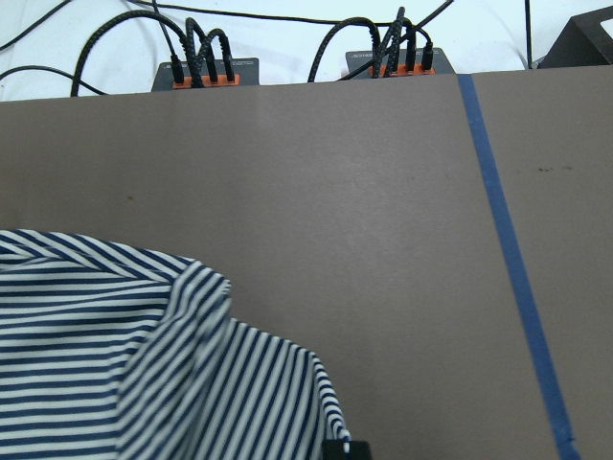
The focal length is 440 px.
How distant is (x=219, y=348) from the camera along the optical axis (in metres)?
0.224

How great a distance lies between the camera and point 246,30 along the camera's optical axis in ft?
1.505

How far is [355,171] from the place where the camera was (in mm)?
271

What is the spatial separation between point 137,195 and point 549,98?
0.896 feet

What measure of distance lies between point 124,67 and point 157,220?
25.3 centimetres

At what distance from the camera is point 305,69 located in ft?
1.430

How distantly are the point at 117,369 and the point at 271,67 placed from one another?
0.322 meters

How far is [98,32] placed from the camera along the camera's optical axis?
0.312 meters

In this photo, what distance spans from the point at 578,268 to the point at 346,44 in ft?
1.025

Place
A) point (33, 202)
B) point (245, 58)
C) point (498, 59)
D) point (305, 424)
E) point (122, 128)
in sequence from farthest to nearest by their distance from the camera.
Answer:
point (498, 59) → point (245, 58) → point (122, 128) → point (33, 202) → point (305, 424)

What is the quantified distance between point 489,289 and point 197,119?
20.4 centimetres

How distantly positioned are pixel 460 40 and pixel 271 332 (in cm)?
37.5

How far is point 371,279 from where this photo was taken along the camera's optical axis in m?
0.243

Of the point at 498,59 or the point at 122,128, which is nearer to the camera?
the point at 122,128

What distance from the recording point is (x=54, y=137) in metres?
0.278

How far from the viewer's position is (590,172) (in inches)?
10.73

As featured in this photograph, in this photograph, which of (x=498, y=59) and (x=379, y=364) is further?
(x=498, y=59)

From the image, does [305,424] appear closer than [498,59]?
Yes

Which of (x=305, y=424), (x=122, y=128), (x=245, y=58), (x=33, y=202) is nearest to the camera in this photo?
(x=305, y=424)

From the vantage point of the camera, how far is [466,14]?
46.9 cm

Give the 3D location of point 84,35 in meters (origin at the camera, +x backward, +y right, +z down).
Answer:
(-0.455, -0.229, -0.198)

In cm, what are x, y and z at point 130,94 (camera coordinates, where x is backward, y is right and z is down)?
(-29.2, -11.7, -8.8)

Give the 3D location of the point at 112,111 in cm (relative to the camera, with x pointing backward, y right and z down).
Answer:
(-28.6, -12.6, -7.6)
